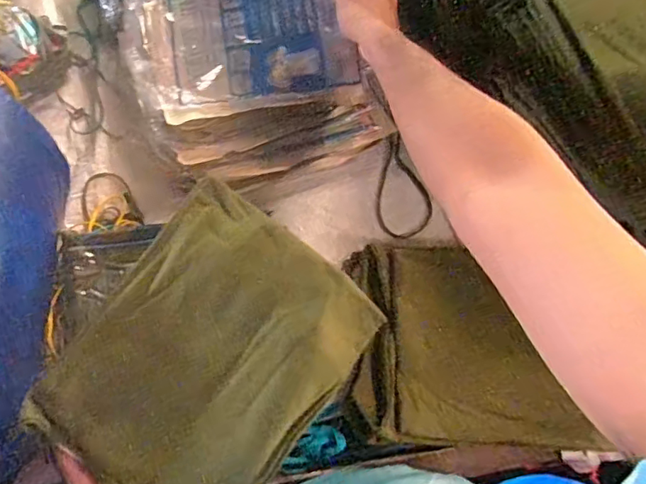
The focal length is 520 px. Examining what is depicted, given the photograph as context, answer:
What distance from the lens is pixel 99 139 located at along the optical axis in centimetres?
66.7

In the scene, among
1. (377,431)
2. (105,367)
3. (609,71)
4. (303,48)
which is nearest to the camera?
(105,367)

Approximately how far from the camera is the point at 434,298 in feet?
2.079

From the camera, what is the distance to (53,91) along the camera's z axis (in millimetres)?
674

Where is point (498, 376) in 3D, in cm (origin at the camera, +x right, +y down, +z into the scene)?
(17.0, 13.4, 60.6)

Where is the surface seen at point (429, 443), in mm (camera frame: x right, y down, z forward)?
(100, 204, 599)

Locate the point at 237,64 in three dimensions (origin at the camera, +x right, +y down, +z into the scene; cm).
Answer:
(-11.5, -23.5, 65.5)

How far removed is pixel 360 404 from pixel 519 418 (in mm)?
154

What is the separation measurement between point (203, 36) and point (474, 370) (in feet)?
1.690

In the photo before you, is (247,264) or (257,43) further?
(257,43)

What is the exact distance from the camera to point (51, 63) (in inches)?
25.55

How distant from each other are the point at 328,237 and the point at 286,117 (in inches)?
6.59

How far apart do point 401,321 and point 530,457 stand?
17.0 cm

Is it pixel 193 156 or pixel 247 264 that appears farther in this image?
pixel 193 156

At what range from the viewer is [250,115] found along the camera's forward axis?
654mm

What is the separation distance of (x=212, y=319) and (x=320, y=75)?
1.228 ft

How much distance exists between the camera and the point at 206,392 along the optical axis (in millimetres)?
430

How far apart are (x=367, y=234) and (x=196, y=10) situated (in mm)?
381

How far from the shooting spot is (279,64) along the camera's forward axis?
0.666 metres

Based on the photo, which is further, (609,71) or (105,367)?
(609,71)

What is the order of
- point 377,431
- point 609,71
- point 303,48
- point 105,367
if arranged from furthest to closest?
1. point 303,48
2. point 377,431
3. point 609,71
4. point 105,367

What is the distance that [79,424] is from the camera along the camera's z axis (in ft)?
1.389

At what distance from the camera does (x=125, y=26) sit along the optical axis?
2.186 ft
